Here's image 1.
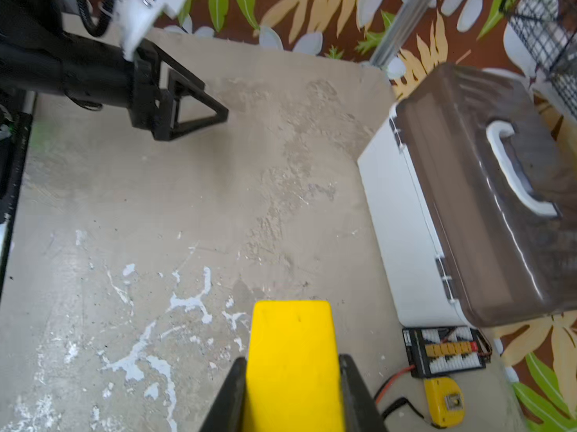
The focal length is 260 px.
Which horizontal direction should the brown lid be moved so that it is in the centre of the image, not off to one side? Left.
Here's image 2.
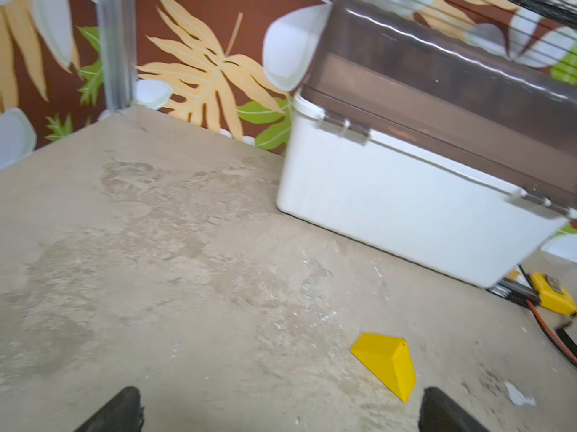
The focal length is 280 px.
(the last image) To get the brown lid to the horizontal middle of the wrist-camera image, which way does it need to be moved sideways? Left.
